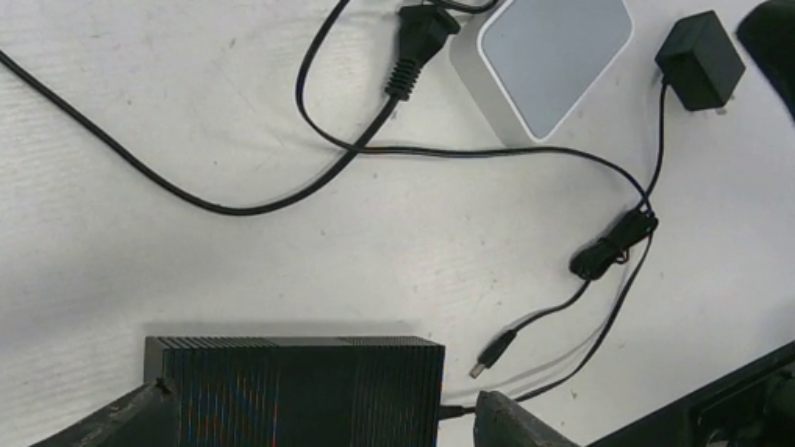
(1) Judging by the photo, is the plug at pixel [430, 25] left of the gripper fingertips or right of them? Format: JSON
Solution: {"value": "right"}
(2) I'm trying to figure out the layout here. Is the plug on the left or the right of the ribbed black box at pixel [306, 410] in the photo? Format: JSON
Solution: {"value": "right"}
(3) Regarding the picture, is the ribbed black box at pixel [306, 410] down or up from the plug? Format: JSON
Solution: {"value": "down"}
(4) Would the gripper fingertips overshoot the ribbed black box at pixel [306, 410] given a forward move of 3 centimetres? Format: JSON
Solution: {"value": false}
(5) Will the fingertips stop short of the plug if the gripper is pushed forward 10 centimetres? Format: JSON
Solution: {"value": true}
